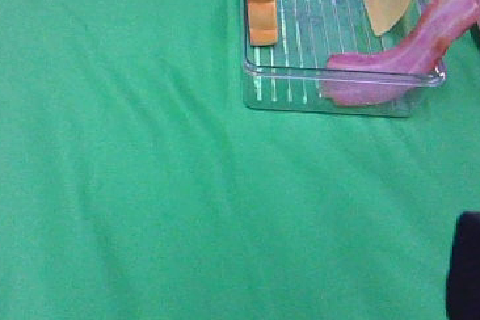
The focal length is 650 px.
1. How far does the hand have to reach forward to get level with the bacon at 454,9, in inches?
12.4 inches
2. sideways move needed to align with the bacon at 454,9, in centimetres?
right by 18.0 centimetres
